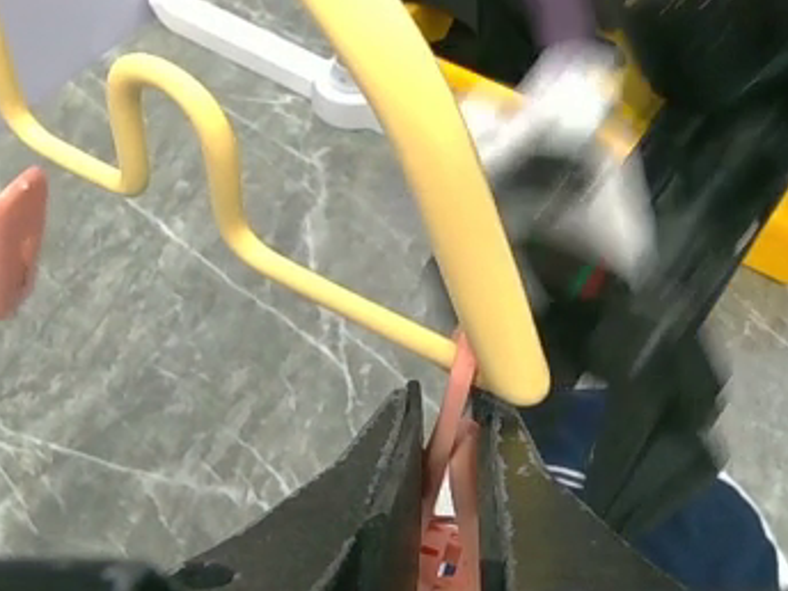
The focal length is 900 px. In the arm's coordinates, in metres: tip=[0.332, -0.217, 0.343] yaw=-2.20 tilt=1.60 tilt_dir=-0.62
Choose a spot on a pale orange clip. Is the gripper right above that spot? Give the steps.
Pale orange clip: pixel (452, 440)
Where the gripper would land: (456, 414)
Offset right in the image ≈ -0.001 m
Offset up in the image ≈ -0.009 m
Image right, in the arm's axes = (cos(yaw), sin(yaw)) = (cos(-2.20), sin(-2.20)) = (-0.589, -0.808)
Image up, in the arm's axes = (-sin(yaw), cos(yaw)) = (0.808, -0.589)
Move = offset right × image right + offset up × image up = -0.001 × (-0.589, -0.808) + (-0.009) × (0.808, -0.589) = (-0.007, 0.006) m
New position = tip + move = (0.332, -0.217) + (-0.007, 0.006) = (0.325, -0.211) m
Distance to move = √((-0.007)² + 0.006²) = 0.009 m
Lined up (within 0.02 m)? 0.009 < 0.02, so yes
